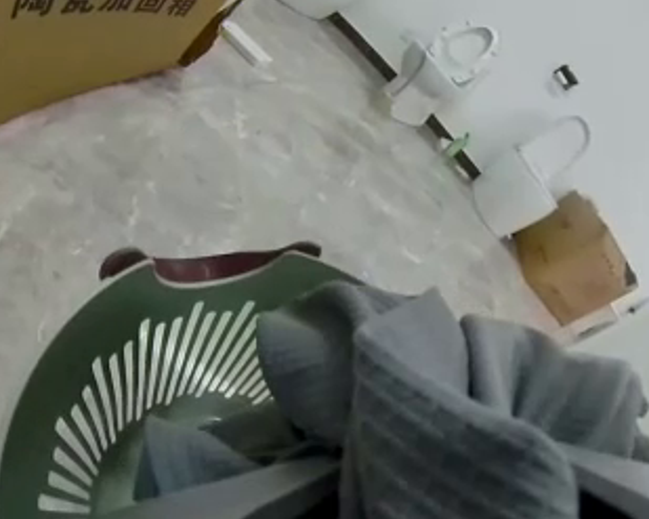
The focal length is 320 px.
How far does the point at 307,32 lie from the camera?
1.633 meters

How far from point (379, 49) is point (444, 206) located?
4.746 feet

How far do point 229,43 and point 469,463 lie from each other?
126.2 cm

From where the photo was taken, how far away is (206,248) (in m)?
0.558

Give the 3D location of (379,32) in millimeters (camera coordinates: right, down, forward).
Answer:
(271, -1618, 2047)

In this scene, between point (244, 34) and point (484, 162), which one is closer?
point (244, 34)

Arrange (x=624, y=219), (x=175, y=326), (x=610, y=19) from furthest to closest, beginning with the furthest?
(x=624, y=219) > (x=610, y=19) > (x=175, y=326)

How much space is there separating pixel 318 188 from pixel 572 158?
6.443 feet

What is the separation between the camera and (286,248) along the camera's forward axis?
0.765 ft

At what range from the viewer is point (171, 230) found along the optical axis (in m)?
0.537

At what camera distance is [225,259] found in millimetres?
253

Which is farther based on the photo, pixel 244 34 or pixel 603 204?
pixel 603 204

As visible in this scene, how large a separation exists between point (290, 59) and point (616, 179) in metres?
2.367

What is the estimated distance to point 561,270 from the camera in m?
1.563

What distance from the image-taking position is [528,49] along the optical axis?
166.7 cm

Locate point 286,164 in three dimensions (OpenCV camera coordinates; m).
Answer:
(-0.100, -0.236, 0.829)

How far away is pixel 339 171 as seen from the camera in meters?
0.978

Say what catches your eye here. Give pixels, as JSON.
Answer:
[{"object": "basket", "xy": [129, 412]}, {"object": "cloth", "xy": [452, 517]}]
